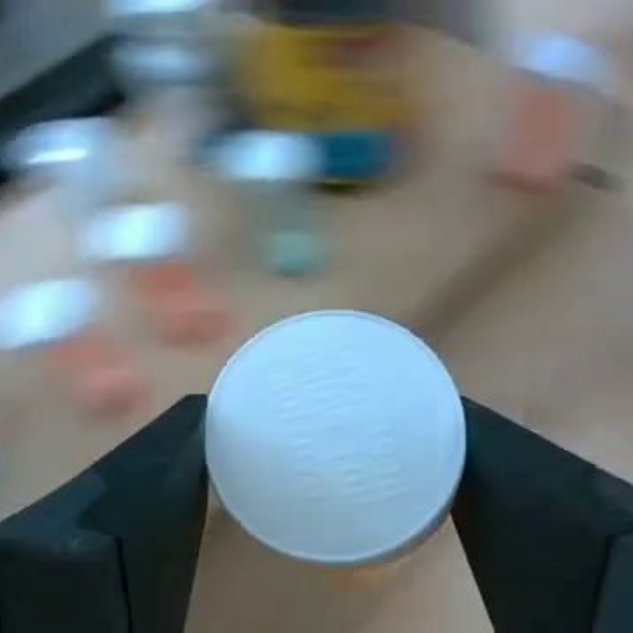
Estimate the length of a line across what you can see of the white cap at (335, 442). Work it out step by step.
Physical span ≈ 4.4 cm
Edges: (335, 310), (335, 563)
Span in pixels = 563 - 310 = 253 px
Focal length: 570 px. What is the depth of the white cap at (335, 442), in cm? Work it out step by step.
Distance = focal length × physical span / span in pixels = 570 × 4.4 / 253 = 9.9 cm
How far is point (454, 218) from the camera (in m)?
0.251
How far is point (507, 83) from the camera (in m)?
0.284
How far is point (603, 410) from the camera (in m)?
0.240
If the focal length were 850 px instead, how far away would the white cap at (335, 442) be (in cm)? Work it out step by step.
Distance = focal length × physical span / span in pixels = 850 × 4.4 / 253 = 14.8 cm
